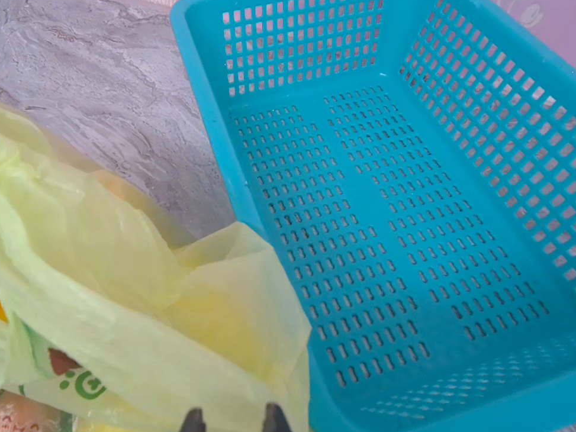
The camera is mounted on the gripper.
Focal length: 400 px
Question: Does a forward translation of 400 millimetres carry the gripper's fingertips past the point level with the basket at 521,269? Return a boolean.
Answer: true

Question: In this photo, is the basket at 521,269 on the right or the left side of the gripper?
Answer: right

